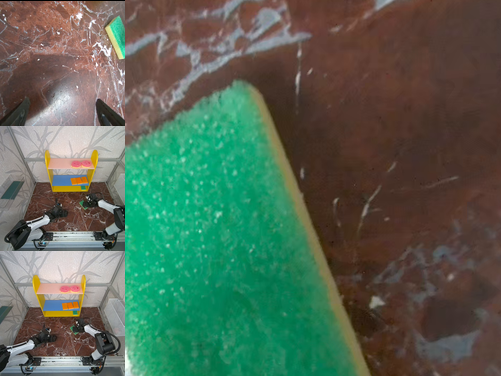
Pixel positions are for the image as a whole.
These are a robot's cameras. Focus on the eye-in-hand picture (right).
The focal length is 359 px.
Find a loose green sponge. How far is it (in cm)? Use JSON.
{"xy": [224, 298], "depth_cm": 10.7}
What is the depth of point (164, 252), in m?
0.111
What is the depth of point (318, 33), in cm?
11.7
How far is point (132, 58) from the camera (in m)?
0.132
